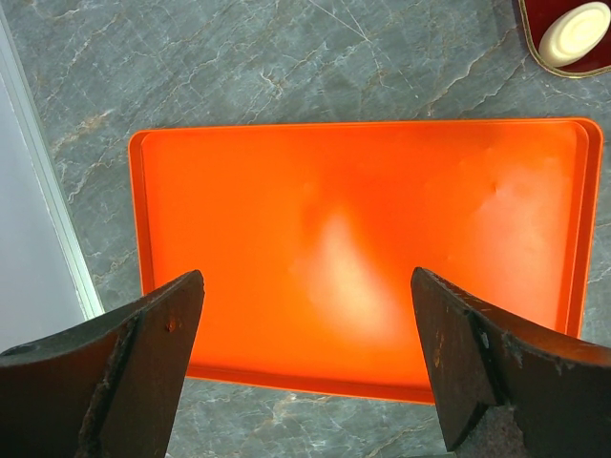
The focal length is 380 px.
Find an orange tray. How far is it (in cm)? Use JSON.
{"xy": [306, 223], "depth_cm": 28.0}
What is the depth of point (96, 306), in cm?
33.4
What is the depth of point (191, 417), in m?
0.33
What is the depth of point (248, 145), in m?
0.28
